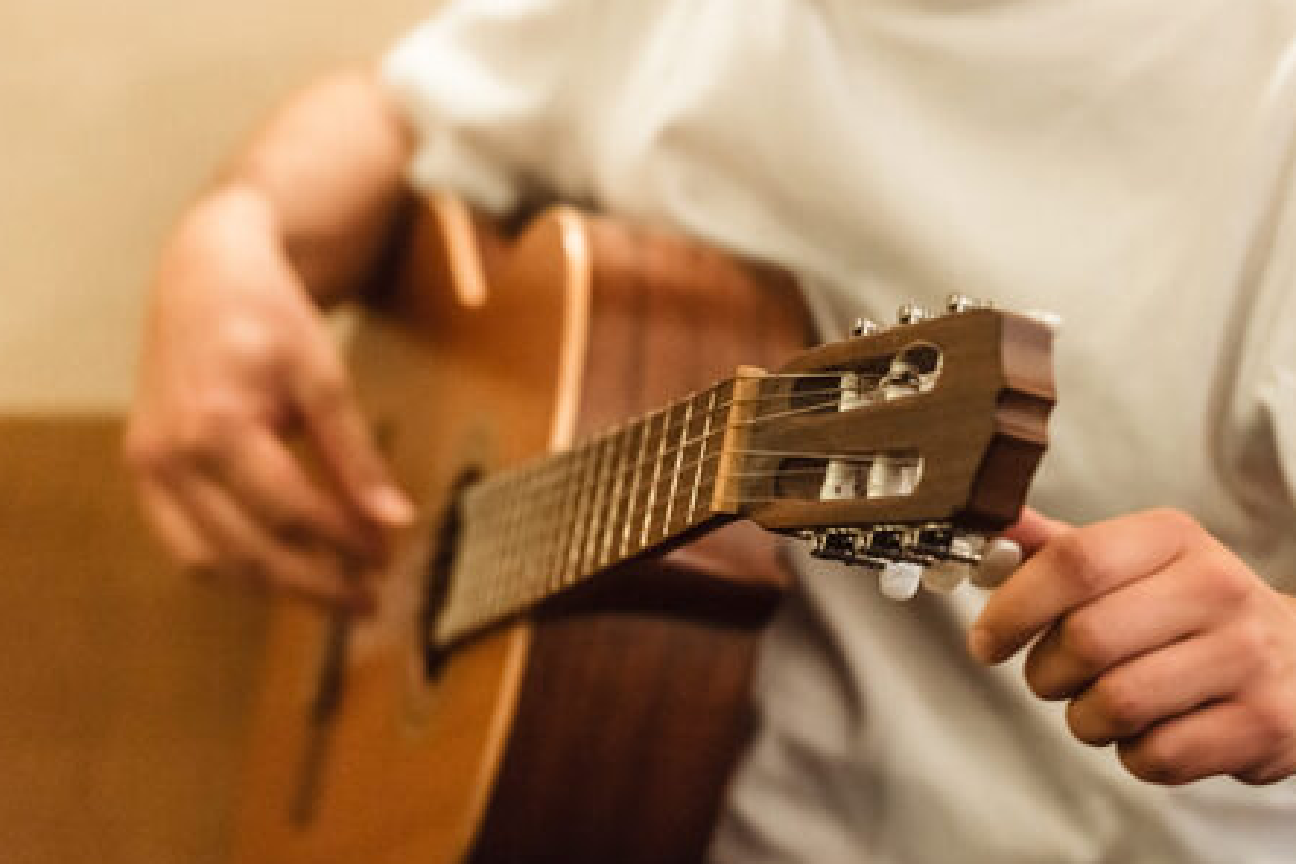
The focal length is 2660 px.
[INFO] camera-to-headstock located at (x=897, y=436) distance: 1.29 m
